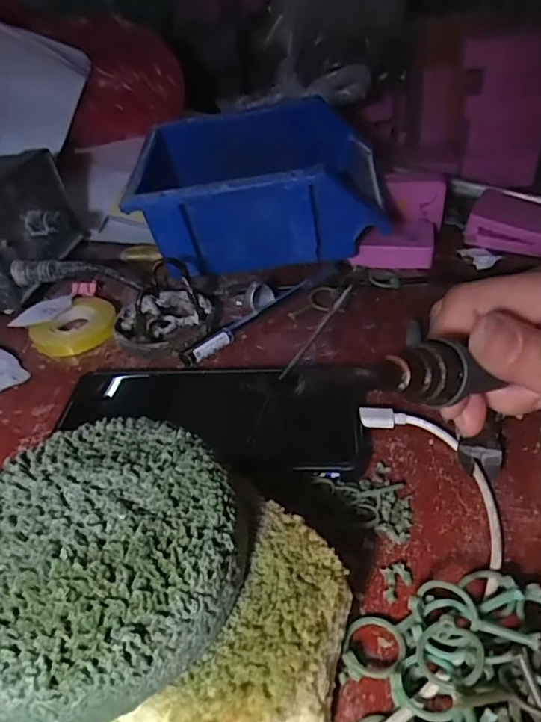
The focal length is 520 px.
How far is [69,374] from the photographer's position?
1.082ft

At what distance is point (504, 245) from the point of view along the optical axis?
0.40 metres

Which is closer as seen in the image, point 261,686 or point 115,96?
point 261,686

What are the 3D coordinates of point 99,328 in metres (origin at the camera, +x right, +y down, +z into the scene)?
(-0.118, -0.022, 0.357)

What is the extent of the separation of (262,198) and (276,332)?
0.291 feet

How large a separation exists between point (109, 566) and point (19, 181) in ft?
1.06

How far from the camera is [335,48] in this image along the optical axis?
1.618 feet

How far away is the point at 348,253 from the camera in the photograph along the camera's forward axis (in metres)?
0.39

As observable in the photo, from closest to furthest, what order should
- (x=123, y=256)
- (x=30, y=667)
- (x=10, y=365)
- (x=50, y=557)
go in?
(x=30, y=667)
(x=50, y=557)
(x=10, y=365)
(x=123, y=256)

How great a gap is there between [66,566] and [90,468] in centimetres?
3.7

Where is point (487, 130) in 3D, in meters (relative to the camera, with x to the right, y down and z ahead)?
(0.194, -0.206, 0.462)

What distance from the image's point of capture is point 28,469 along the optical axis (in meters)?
0.19

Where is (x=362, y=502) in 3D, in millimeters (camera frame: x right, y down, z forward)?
(42, 65, 236)

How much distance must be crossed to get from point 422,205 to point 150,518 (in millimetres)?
352

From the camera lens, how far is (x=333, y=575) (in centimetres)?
17.6

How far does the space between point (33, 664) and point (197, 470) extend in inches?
2.80

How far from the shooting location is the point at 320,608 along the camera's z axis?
0.17m

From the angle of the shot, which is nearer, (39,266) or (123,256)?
(39,266)

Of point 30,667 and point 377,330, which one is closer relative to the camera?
point 30,667

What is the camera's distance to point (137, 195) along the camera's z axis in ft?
1.15

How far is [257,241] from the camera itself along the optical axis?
37.3cm

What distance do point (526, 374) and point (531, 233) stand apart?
0.26 m

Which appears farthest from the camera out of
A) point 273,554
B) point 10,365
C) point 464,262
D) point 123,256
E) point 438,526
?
point 123,256
